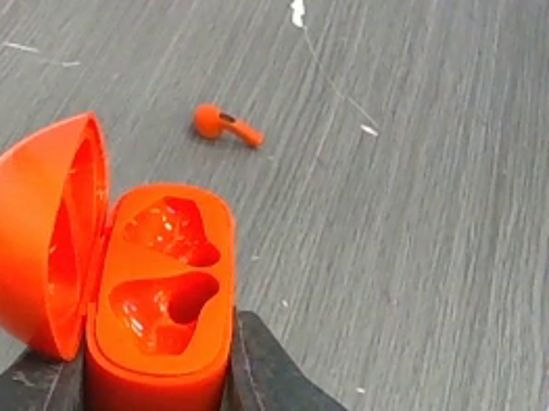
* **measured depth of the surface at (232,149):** 36.9 cm
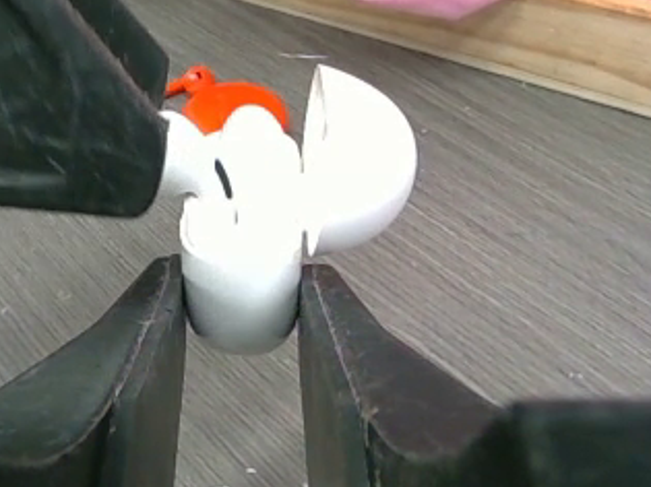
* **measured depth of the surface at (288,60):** 41.9 cm
